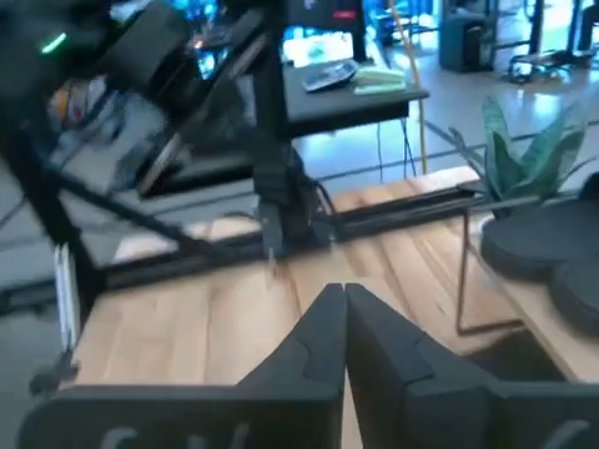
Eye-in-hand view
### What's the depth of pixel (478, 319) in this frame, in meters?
0.516 meters

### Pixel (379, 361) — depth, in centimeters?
7.6 centimeters

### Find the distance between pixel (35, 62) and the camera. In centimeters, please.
30.1 centimeters

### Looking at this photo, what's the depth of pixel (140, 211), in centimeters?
65.4 centimeters

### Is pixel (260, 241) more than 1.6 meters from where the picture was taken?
nope

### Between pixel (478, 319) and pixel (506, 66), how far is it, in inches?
184.5 inches

